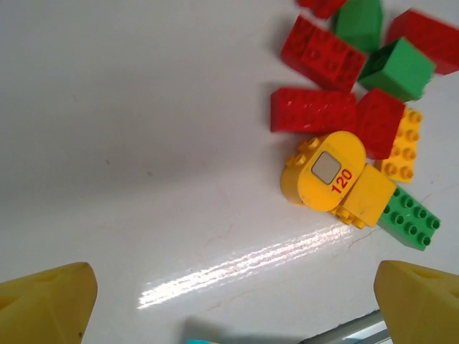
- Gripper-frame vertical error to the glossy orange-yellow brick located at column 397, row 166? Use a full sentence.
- The TCP, moving up or down in the end effector's frame to center on the glossy orange-yellow brick located at column 397, row 166, needs to go 2.7 cm down.
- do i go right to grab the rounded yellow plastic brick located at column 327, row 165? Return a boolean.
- true
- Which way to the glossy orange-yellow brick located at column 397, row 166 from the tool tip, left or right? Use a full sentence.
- In this image, the glossy orange-yellow brick located at column 397, row 166 sits on the gripper's right.
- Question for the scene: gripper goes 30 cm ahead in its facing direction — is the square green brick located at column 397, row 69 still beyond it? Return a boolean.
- false
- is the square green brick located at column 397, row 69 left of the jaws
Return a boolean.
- false
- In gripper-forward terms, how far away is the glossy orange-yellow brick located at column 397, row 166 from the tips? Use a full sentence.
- The glossy orange-yellow brick located at column 397, row 166 lies ahead of the gripper tips, along the gripper axis, by 14.8 cm.
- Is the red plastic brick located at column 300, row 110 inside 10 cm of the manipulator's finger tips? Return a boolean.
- false
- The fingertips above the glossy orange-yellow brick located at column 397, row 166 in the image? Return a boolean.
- False.
